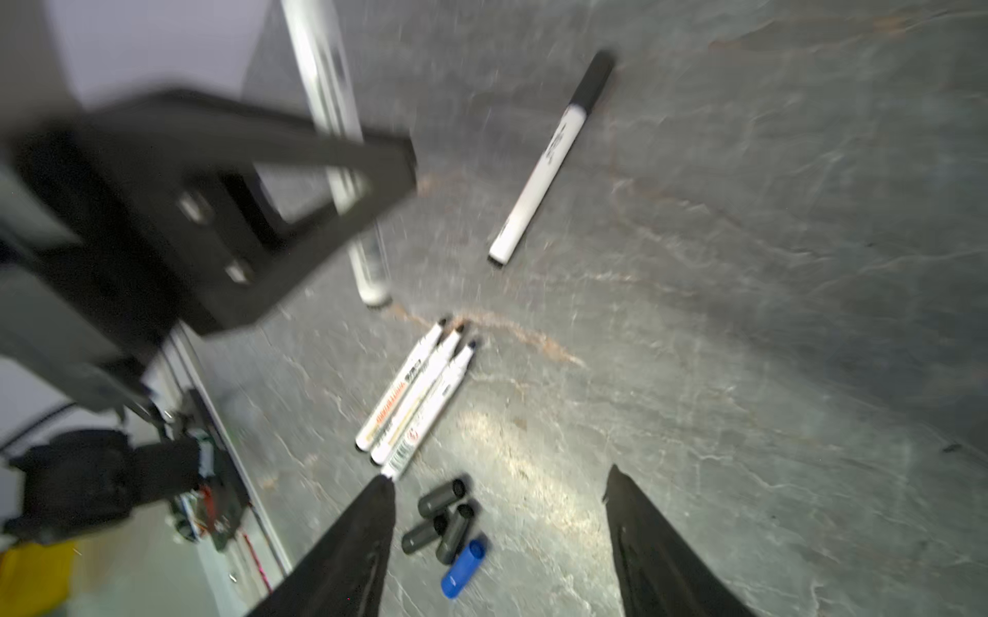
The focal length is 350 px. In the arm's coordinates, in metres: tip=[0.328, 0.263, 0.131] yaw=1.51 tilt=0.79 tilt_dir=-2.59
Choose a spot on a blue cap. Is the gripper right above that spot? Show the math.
Blue cap: pixel (468, 562)
Going straight down, the gripper lands at: (602, 421)
Gap right in the image ≈ -0.085 m
Gap up in the image ≈ -0.084 m
Image right, in the arm's axes = (cos(yaw), sin(yaw)) = (cos(1.51), sin(1.51)) = (0.061, 0.998)
Image up, in the arm's axes = (-sin(yaw), cos(yaw)) = (-0.998, 0.061)
Move = gap right · image right + gap up · image up = -0.085 · (0.061, 0.998) + (-0.084) · (-0.998, 0.061) = (0.079, -0.090) m
Goal = tip + move = (0.328, 0.263) + (0.079, -0.090) = (0.407, 0.173) m
Distance to move = √(0.079² + (-0.090)²) = 0.120 m
Lined up (within 0.02 m)? 0.120 ≥ 0.02, so no
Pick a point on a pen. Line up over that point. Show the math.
Pen: pixel (423, 348)
Going straight down, the gripper lands at: (602, 421)
Gap right in the image ≈ -0.124 m
Gap up in the image ≈ 0.040 m
Image right, in the arm's axes = (cos(yaw), sin(yaw)) = (cos(1.51), sin(1.51)) = (0.061, 0.998)
Image up, in the arm's axes = (-sin(yaw), cos(yaw)) = (-0.998, 0.061)
Move = gap right · image right + gap up · image up = -0.124 · (0.061, 0.998) + 0.040 · (-0.998, 0.061) = (-0.047, -0.121) m
Goal = tip + move = (0.328, 0.263) + (-0.047, -0.121) = (0.281, 0.142) m
Distance to move = √((-0.047)² + (-0.121)²) = 0.130 m
Lined up before the move (within 0.02 m)? 0.130 ≥ 0.02, so no
